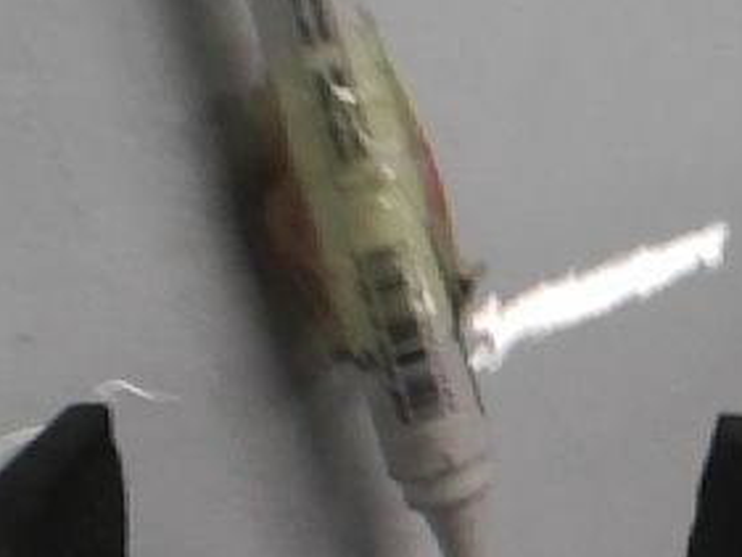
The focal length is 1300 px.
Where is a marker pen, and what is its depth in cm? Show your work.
Position in the image: (392, 275)
Opposite edges: (297, 189), (428, 156)
Size in the image = √((428 − 297)² + (189 − 156)²) = 135 px
Actual size ≈ 1.9 cm
Distance = focal length × actual size / size in the image = 1300 × 1.9 / 135 = 18.3 cm
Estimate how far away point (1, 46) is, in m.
0.17
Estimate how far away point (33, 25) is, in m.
0.17
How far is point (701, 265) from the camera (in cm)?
22.8
